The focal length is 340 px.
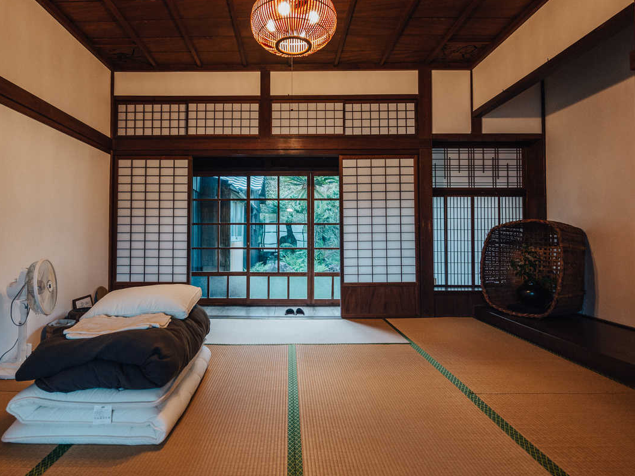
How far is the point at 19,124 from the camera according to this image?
8.98 ft

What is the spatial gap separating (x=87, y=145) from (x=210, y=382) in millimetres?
3164

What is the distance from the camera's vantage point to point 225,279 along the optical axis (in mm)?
5359

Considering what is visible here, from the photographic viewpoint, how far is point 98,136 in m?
4.00

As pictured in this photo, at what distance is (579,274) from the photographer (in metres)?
3.79

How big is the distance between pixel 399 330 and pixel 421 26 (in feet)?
10.8

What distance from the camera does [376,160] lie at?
4616mm

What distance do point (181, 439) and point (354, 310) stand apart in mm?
3028

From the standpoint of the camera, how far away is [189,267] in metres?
4.41

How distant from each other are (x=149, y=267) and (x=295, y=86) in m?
3.08

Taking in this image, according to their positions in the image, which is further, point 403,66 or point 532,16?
point 403,66

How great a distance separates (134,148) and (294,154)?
2.11 meters

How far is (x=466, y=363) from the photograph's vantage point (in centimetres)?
287

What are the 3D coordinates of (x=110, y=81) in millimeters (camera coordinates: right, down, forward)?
(-2719, -2049, 4312)

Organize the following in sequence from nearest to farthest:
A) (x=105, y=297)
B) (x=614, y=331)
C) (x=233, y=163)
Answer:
1. (x=105, y=297)
2. (x=614, y=331)
3. (x=233, y=163)

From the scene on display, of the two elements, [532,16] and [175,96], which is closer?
[532,16]

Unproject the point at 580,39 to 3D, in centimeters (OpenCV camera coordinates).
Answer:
(215, -163, 299)

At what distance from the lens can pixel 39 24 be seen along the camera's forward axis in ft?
9.73

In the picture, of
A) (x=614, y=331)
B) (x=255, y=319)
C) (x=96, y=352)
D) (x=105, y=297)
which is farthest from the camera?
(x=255, y=319)

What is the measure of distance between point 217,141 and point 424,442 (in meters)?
3.96

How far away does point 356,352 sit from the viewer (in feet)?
10.2

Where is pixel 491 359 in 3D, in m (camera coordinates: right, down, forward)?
(1.45, 1.01, 2.98)

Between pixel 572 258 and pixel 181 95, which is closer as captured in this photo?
pixel 572 258
